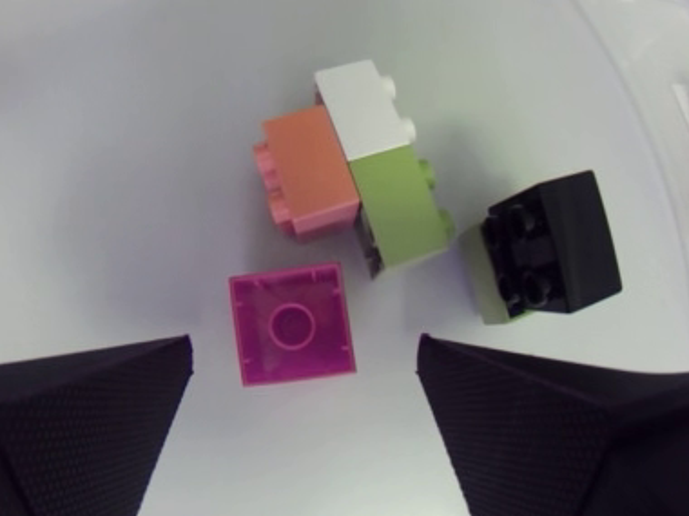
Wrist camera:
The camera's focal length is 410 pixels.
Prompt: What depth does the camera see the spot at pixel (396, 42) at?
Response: ~155 millimeters.

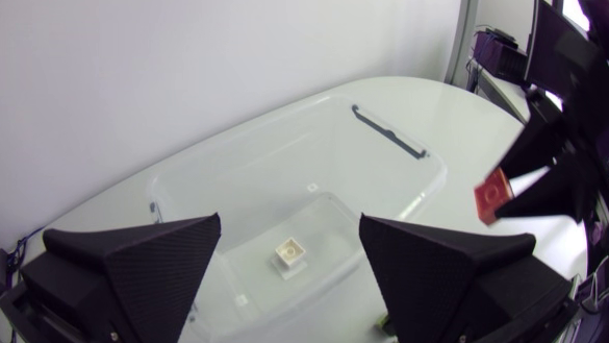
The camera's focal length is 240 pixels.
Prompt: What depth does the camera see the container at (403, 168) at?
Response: ~285 millimeters.

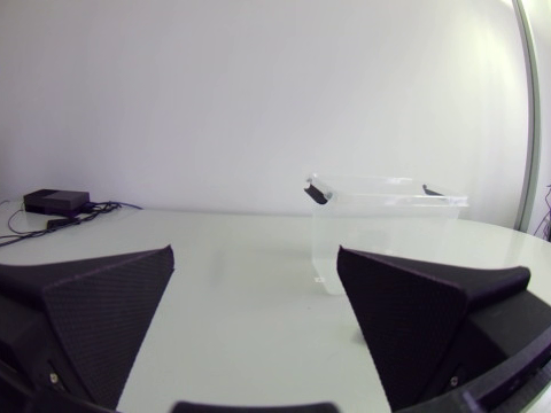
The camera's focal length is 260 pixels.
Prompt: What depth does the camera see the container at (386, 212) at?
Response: ~361 millimeters.

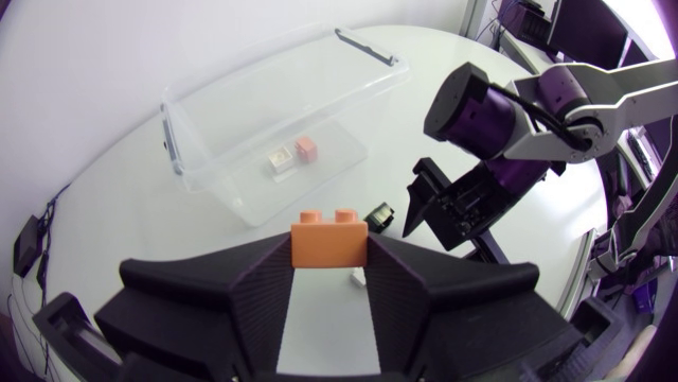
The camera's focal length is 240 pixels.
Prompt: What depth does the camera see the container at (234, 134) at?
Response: ~364 millimeters.

